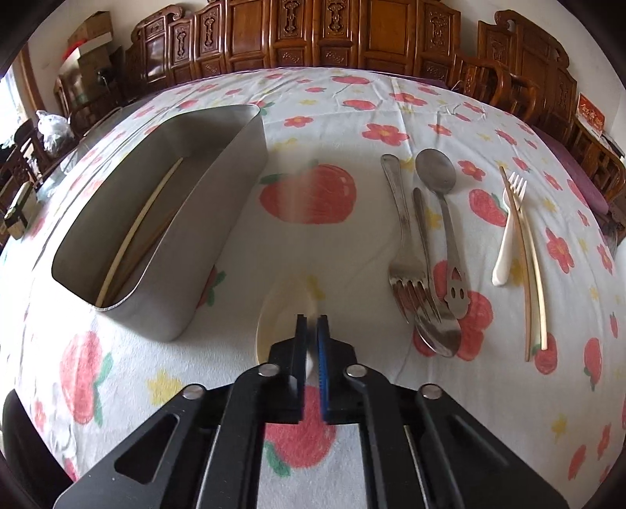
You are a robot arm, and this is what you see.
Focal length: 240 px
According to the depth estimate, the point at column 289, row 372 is 80mm from the camera.
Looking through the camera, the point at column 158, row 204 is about 193mm away.
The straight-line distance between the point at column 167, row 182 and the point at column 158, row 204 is 34mm.
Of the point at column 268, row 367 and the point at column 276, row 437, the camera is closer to the point at column 268, row 367.
